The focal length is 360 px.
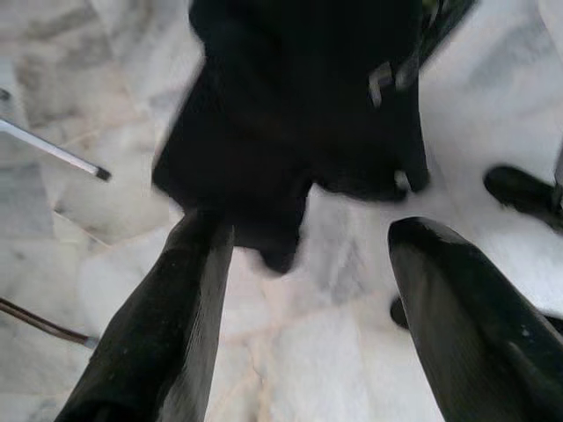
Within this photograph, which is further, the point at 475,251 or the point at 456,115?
the point at 456,115

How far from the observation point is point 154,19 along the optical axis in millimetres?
909

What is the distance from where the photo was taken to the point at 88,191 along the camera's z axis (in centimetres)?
87.2

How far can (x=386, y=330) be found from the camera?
650 mm

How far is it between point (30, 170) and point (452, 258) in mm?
1113

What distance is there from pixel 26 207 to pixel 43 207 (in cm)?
5.5

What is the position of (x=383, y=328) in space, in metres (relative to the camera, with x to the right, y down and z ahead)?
(0.182, 0.216, 0.652)

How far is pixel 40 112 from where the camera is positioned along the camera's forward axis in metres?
0.953

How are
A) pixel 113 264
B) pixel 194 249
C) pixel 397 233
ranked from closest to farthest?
pixel 194 249, pixel 397 233, pixel 113 264

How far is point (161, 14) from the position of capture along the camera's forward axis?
2.972ft

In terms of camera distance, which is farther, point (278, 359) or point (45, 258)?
point (45, 258)

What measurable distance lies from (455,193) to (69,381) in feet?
3.007

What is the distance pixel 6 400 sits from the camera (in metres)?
0.834

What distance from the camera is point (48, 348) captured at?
82.8 cm

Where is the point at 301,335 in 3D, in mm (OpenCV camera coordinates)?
(33, 244, 695)

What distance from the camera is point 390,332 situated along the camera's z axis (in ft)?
2.126

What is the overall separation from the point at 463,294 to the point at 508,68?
2.589 feet

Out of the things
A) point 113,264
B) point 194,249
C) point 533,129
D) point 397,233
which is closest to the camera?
point 194,249

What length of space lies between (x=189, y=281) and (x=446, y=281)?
0.048m

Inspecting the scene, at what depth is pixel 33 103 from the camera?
0.966 meters

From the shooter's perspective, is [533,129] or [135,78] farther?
[135,78]

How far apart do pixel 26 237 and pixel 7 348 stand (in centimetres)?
26.7

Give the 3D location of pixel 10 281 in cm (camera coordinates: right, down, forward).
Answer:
(-68.5, 17.7, 88.3)
